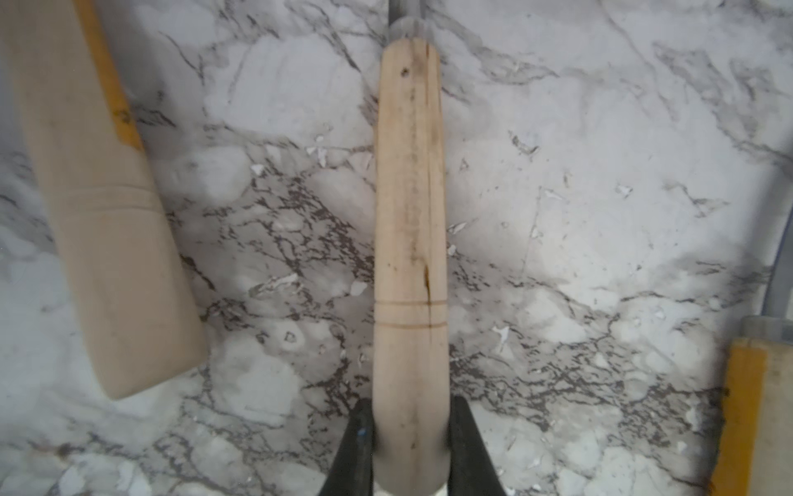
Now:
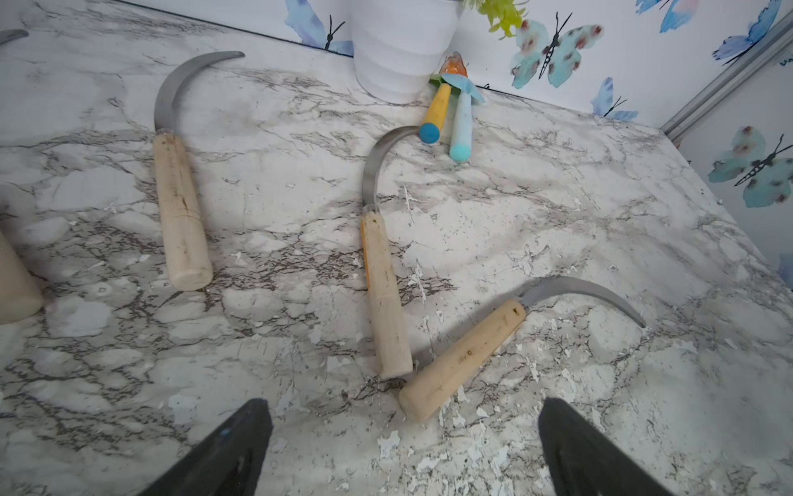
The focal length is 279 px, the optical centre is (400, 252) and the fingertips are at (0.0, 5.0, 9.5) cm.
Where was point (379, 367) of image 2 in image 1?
out of view
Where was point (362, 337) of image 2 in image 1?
out of view
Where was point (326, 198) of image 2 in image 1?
[679, 243]
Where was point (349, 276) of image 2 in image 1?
[671, 444]
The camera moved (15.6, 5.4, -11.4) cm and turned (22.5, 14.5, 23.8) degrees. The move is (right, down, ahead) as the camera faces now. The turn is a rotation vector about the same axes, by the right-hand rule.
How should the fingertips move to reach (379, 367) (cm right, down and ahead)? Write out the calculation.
In image 1: out of view, so can't triangulate
Depth by eye ≈ 18.8 cm
Right of the camera ≈ -1.4 cm
Down from the camera ≈ 7.3 cm
Offset = (right, down, depth) - fingertips = (-1.4, 7.3, 18.8) - (0.0, 5.0, 9.5) = (-1.4, 2.3, 9.3) cm
Between the fingers? no
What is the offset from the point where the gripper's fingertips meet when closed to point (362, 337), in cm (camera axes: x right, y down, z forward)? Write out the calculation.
In image 1: out of view, so can't triangulate
Depth by eye ≈ 20.9 cm
Right of the camera ≈ -2.9 cm
Down from the camera ≈ 5.9 cm
Offset = (right, down, depth) - fingertips = (-2.9, 5.9, 20.9) - (0.0, 5.0, 9.5) = (-2.9, 0.9, 11.4) cm
Between the fingers? no
